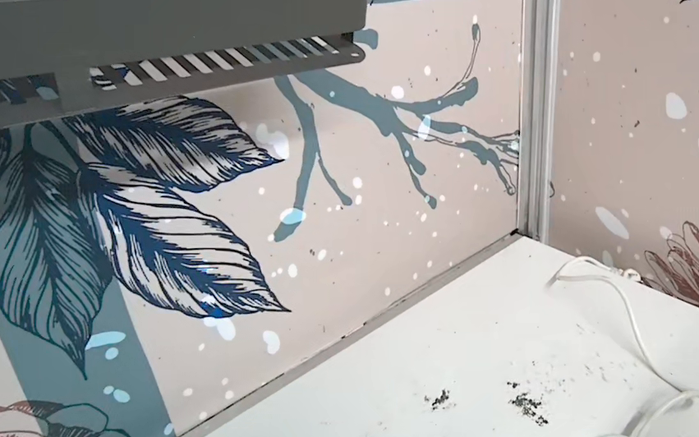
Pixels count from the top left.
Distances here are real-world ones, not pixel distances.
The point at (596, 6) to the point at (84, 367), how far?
The distance is about 67.8 centimeters.
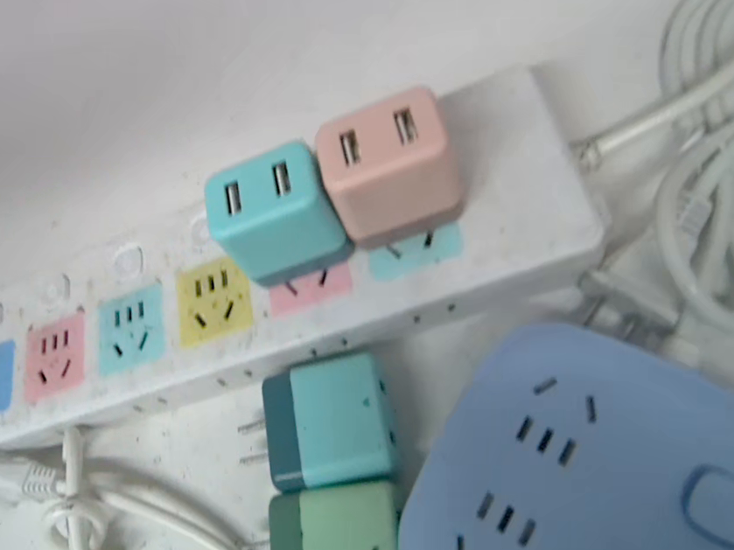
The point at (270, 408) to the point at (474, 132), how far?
The distance is about 12.5 centimeters.
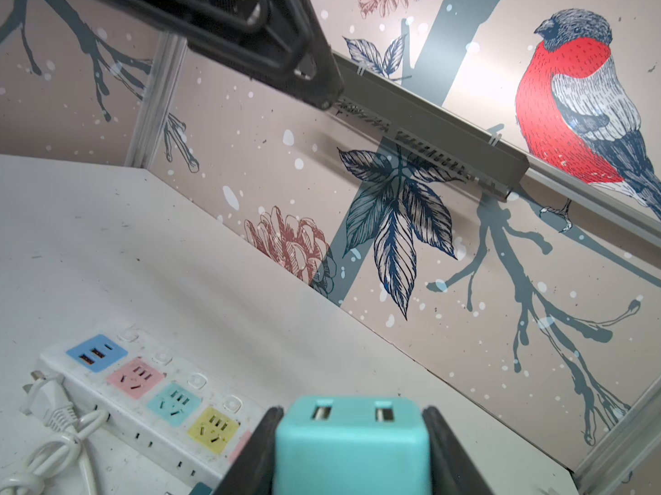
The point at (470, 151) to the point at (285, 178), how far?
The distance is about 42.9 centimeters.
